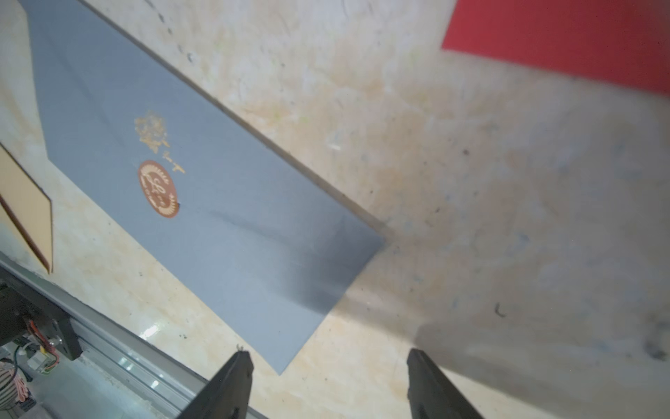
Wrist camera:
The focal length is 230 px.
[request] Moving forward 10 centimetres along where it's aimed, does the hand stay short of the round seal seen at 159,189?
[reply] no
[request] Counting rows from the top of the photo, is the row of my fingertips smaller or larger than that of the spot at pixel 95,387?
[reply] smaller
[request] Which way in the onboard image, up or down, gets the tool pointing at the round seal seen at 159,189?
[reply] up
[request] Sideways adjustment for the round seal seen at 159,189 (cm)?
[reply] left by 9.6 centimetres
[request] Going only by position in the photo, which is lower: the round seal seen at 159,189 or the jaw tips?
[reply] the jaw tips
